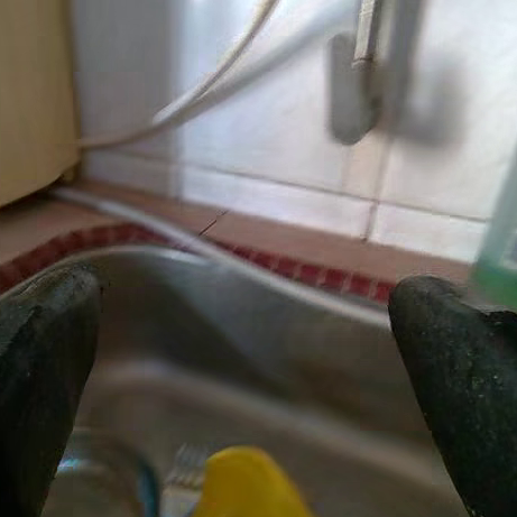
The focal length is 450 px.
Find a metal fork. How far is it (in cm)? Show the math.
Position in the image: (179, 496)
Edge pixels: (164, 489), (200, 498)
Span in the image = √((200 - 164)² + (498 - 489)²) = 37 px
Actual span ≈ 2.6 cm
Distance = focal length · actual span / span in the image = 450 · 2.6 / 37 = 31.6 cm
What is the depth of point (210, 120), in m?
0.419
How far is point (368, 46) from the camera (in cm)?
31.2
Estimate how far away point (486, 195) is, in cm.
35.1
